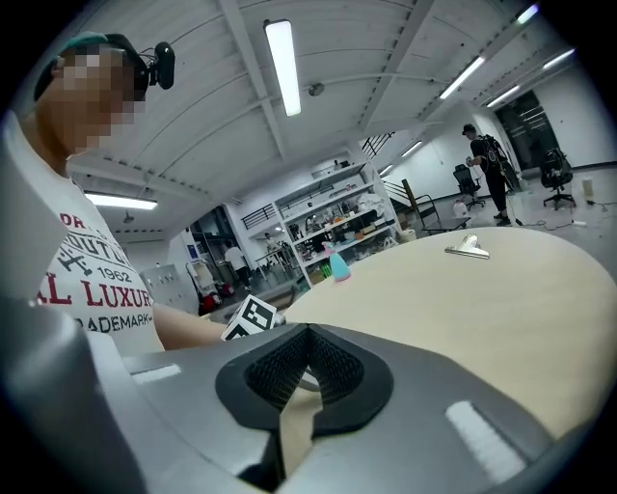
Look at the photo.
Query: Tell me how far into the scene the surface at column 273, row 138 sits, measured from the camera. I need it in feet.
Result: About 7.2 feet
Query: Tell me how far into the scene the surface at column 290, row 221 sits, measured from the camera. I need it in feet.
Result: About 8.5 feet
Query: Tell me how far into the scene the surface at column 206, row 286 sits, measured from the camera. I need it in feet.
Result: About 12.1 feet
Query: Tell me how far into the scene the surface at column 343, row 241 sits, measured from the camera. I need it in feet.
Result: About 9.3 feet
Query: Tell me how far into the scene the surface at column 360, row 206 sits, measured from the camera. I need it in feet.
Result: About 8.3 feet
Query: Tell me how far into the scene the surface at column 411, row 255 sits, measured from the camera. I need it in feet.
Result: About 1.9 feet
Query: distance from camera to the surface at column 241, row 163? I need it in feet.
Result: About 8.1 feet
